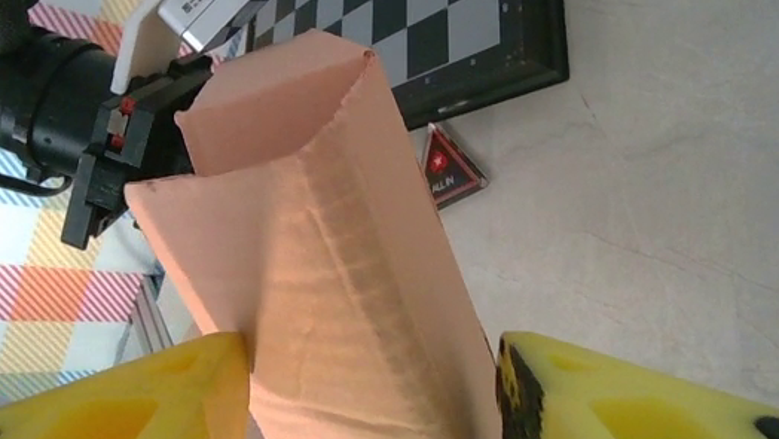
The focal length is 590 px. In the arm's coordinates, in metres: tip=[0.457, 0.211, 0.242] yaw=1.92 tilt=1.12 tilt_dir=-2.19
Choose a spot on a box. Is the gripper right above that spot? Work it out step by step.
Box: pixel (326, 231)
Where the gripper would land: (371, 362)
Error right in the image ~ 0.016 m (as if seen from straight overhead; perspective puts the point's pixel left of the landing spot)
Error up in the image ~ 0.014 m
Image right, in the arm's axes = (cos(yaw), sin(yaw)) = (cos(1.92), sin(1.92)) = (-0.342, 0.940)
Image up, in the arm's axes = (-sin(yaw), cos(yaw)) = (-0.940, -0.342)
Move = error right * image right + error up * image up = 0.016 * (-0.342, 0.940) + 0.014 * (-0.940, -0.342) = (-0.019, 0.010) m
New position = tip + move = (0.457, 0.211) + (-0.019, 0.010) = (0.438, 0.221) m
Distance to move = sqrt((-0.019)**2 + 0.010**2) = 0.021 m
Lined up (within 0.02 m)? 0.021 >= 0.02, so no
